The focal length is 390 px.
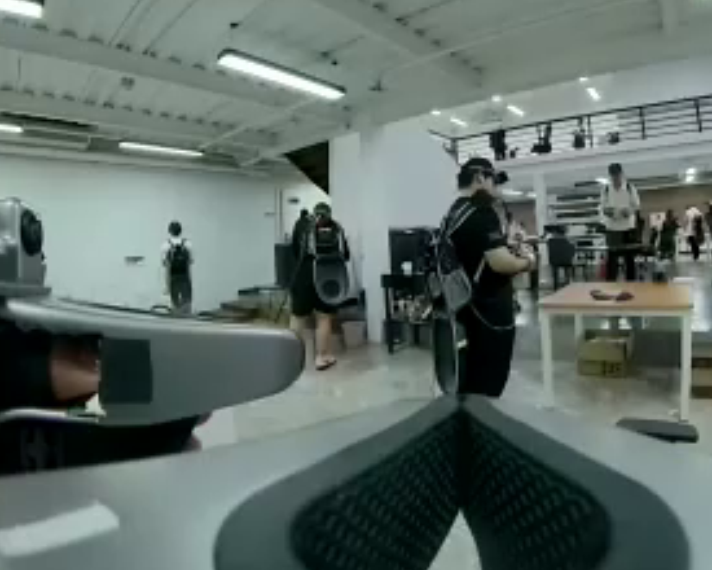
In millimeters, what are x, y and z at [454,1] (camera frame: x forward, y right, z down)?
(2179, 580, -1933)

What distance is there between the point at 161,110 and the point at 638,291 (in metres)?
5.492

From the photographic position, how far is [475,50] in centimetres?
292.4

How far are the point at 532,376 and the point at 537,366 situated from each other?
0.243m

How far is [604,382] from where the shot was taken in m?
2.650

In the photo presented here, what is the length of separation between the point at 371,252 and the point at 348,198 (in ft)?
3.083

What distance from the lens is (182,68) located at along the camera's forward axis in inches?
131.94

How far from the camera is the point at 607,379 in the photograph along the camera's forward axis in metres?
2.687

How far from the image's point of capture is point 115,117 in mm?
4480

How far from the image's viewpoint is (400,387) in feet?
11.001

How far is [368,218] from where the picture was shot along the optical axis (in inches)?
184.64

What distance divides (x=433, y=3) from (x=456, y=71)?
102.2 cm

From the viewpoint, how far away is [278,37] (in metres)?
2.824

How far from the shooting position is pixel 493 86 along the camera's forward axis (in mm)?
3308

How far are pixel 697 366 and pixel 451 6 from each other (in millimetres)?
3270

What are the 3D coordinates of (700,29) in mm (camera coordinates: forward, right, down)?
(1834, 2607, -1952)

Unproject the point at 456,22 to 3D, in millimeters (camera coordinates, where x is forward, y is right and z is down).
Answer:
(2452, 672, -1971)
